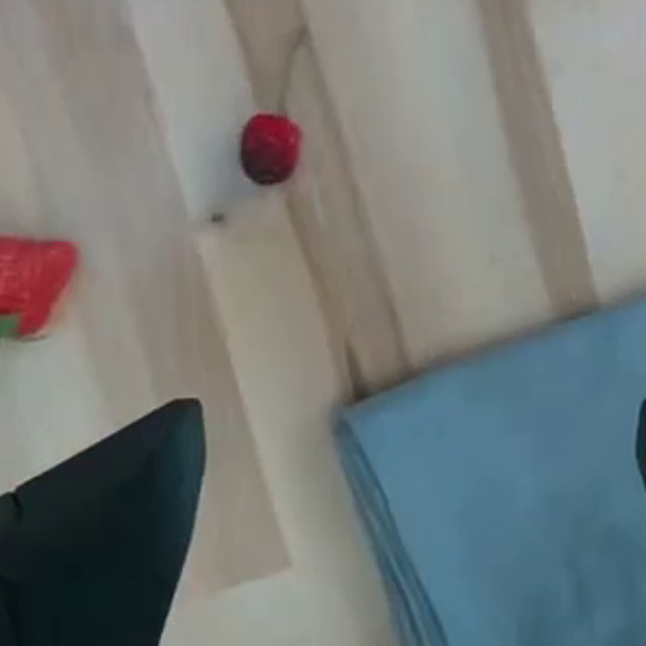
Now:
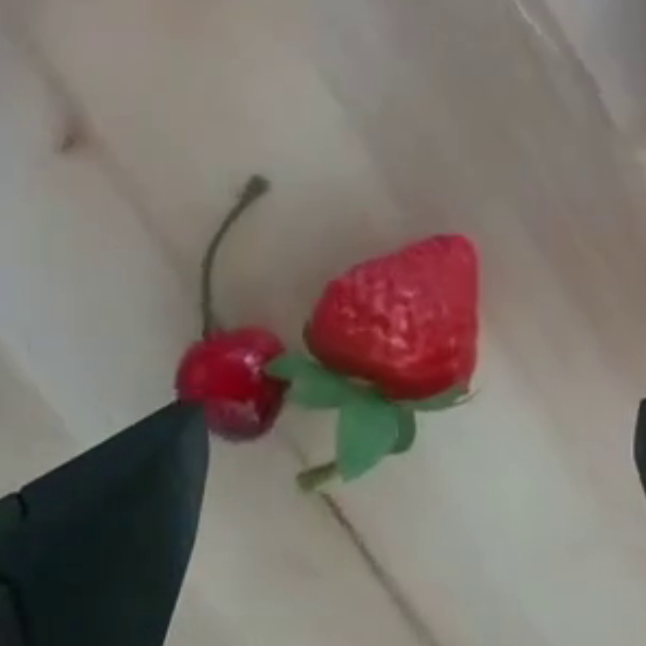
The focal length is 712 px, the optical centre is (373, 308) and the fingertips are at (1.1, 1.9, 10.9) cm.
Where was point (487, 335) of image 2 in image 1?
[72, 312]
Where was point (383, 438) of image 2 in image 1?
out of view
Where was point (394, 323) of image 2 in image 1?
out of view
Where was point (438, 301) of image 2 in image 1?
[23, 268]
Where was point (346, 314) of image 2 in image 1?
out of view
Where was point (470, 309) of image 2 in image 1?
[53, 286]
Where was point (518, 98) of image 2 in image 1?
[134, 179]
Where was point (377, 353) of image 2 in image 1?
out of view
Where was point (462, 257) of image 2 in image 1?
[58, 253]
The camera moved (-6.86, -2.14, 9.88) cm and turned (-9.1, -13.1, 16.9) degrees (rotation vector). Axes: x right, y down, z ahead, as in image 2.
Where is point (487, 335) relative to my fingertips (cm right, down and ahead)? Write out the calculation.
In image 1: (72, 312)
Lens distortion: small
Without the rotation = (72, 312) rotated by (9.1, 13.1, -16.9) degrees = (244, 262)
Disparity in x = 244 − 487 = -243 px
Pixels from centre = 244 − 373 = -129 px
Depth = (focal length × move right − pixels from centre × move ahead) / disparity = (712 × (-6.86) − (-129) × 9.88) / (-243) = (-4884.32 − (-1274.52)) / (-243) = -3609.8 / (-243) = 14.9 cm
Right of the camera = (x − centre x) × depth / focal length = (487 − 373) × 14.9 / 712 = 2.4 cm
Down from the camera = (y − centre y) × depth / focal length = (335 − 308) × 14.9 / 712 = 0.6 cm
From the fingertips = (right, down, depth) − fingertips = (2.4, 0.6, 14.9) − (1.1, 1.9, 10.9) = (1.3, -1.3, 4.0) cm
Between the fingers? no
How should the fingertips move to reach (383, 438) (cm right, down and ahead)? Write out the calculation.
In image 1: out of view, so can't triangulate
Depth ≈ 12.3 cm
Right of the camera = (x − centre x) × depth / focal length = (383 − 373) × 12.3 / 712 = 0.2 cm
Down from the camera = (y − centre y) × depth / focal length = (438 − 308) × 12.3 / 712 = 2.2 cm
From the fingertips = (right, down, depth) − fingertips = (0.2, 2.2, 12.3) − (1.1, 1.9, 10.9) = (-0.9, 0.3, 1.4) cm
Between the fingers? maybe
